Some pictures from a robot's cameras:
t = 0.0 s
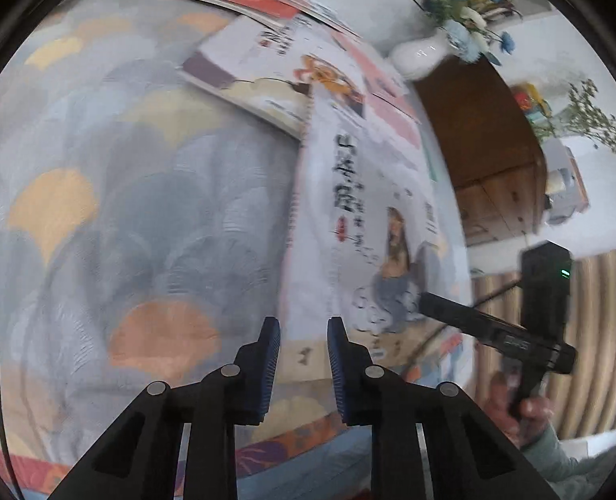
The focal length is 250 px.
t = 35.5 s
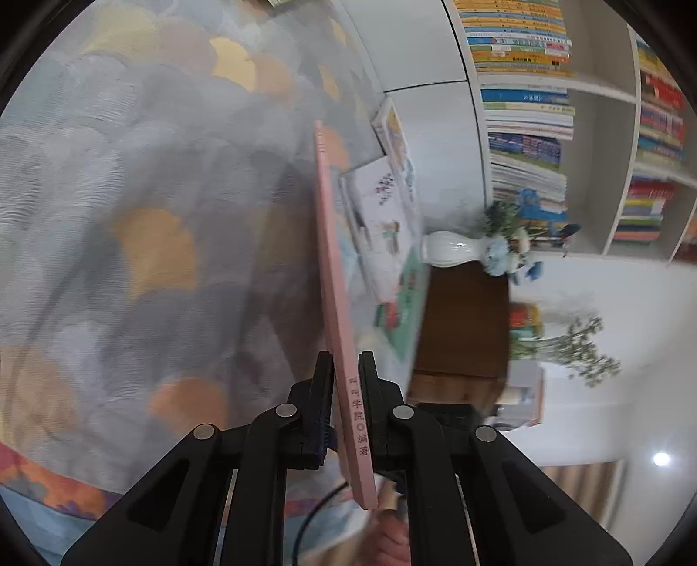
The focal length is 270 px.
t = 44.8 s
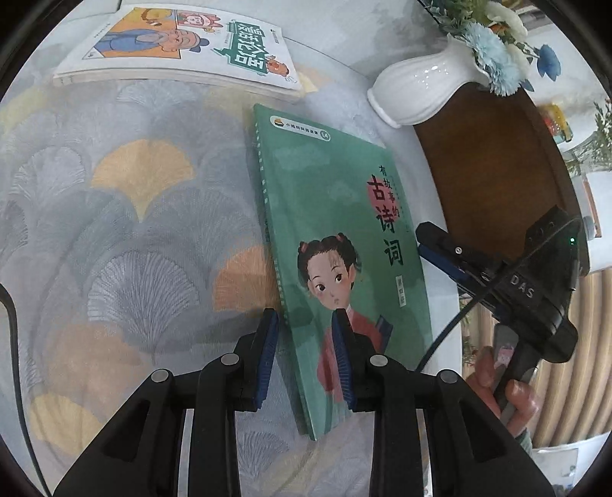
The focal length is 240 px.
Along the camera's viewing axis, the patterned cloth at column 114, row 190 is 0.10 m out.
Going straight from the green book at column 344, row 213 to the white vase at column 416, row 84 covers 0.21 m.
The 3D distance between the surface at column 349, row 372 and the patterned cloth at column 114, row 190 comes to 0.15 m.
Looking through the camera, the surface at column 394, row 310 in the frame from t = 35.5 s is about 0.44 m away.
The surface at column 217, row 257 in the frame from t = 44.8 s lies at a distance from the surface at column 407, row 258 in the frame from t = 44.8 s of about 0.19 m.
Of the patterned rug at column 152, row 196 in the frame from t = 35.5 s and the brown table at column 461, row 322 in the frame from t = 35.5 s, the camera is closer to the patterned rug.
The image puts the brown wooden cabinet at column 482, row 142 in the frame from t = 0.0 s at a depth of 0.39 m.
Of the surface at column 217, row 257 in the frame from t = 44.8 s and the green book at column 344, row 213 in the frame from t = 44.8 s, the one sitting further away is the green book at column 344, row 213 in the frame from t = 44.8 s.
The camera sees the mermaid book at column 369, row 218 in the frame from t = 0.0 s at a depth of 0.19 m.
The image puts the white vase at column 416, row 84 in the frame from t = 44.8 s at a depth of 0.21 m.
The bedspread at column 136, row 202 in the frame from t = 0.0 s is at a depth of 0.10 m.
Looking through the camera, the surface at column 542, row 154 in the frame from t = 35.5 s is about 0.44 m away.
